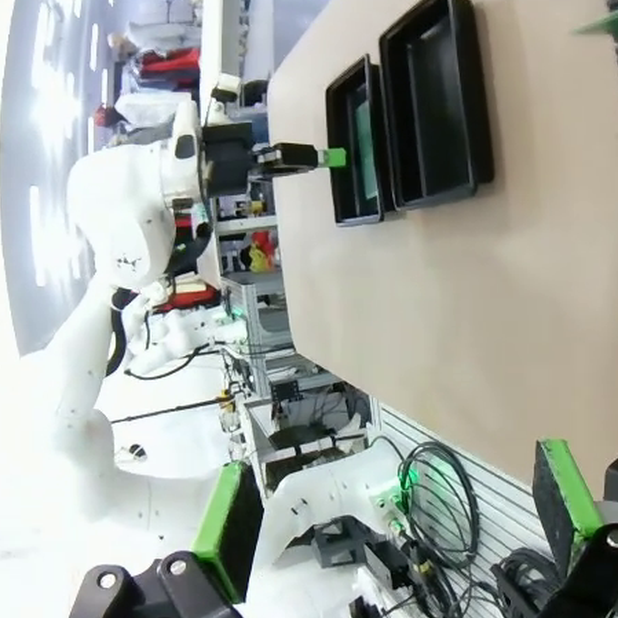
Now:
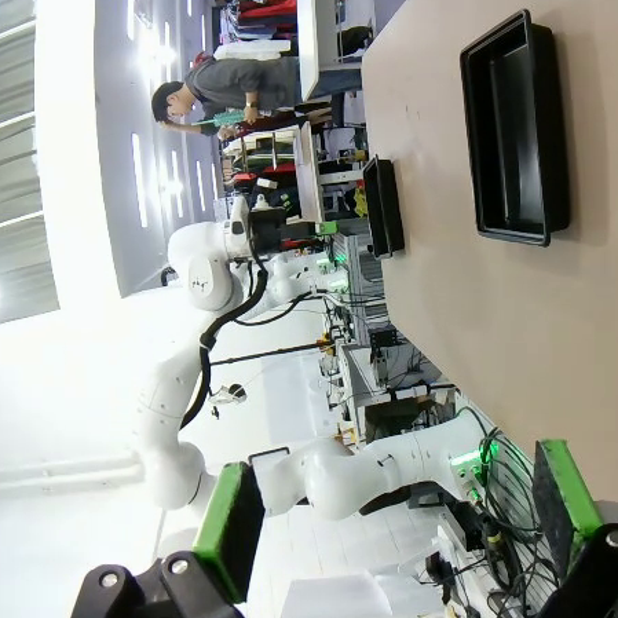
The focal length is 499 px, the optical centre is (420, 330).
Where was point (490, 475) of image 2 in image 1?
[412, 502]
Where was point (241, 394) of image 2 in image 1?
[141, 454]
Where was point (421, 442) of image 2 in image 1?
[337, 474]
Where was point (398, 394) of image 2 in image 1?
[302, 447]
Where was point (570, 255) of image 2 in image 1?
[495, 210]
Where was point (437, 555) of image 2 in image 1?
[360, 600]
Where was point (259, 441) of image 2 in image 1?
[163, 502]
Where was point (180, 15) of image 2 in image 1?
[84, 68]
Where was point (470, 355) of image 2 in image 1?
[386, 357]
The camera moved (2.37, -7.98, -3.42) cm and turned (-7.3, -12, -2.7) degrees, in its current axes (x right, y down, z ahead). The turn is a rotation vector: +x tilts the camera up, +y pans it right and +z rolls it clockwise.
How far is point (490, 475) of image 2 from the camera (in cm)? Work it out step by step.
Match in image 1: (412, 502)
Lens distortion: too large to triangulate
Depth by eye: about 101.4 cm
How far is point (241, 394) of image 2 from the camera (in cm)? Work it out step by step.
Match in image 1: (141, 454)
Lens distortion: too large to triangulate
Depth by eye: about 285.9 cm
